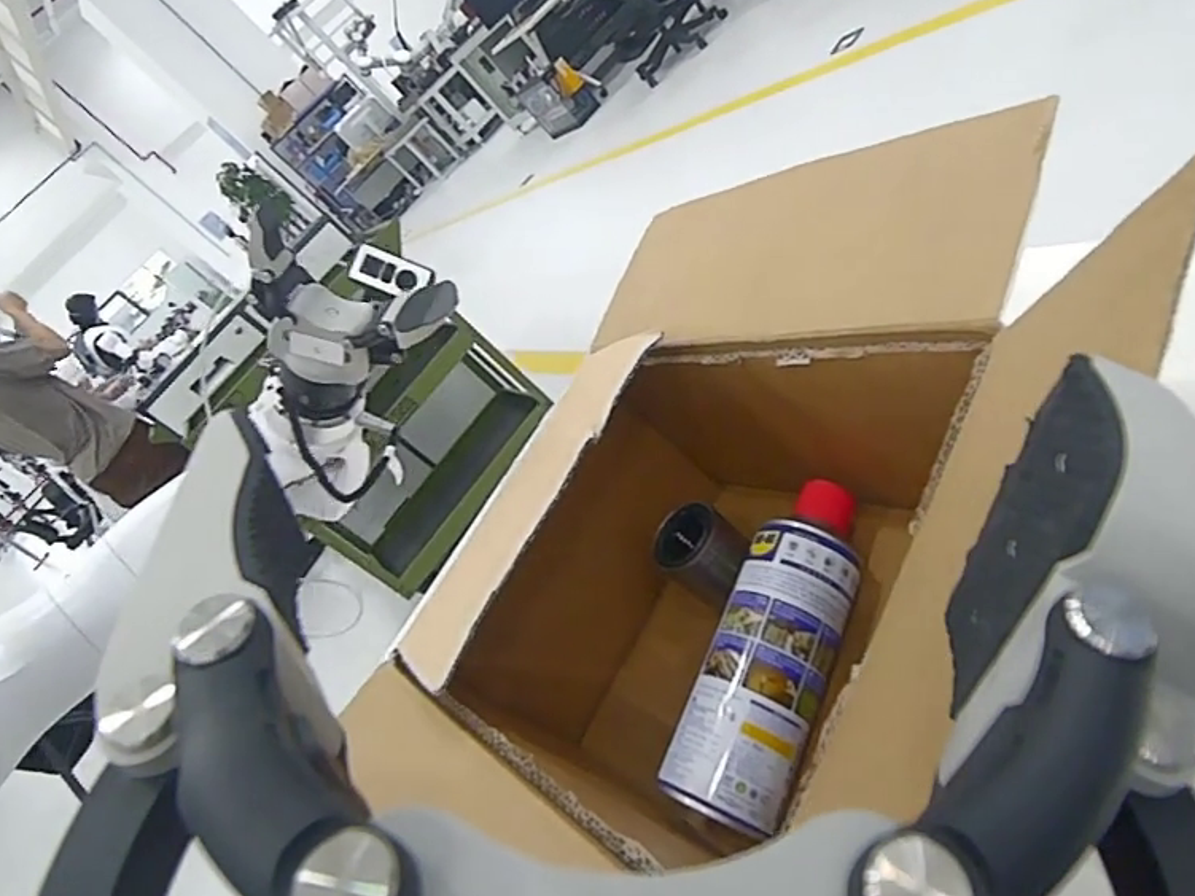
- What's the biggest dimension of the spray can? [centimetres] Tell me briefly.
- Estimated 19.3 centimetres.
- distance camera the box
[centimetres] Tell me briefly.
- I'd estimate 39.2 centimetres.
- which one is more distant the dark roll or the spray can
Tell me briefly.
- The dark roll.
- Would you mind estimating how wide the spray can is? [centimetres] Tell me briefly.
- Probably around 6.5 centimetres.
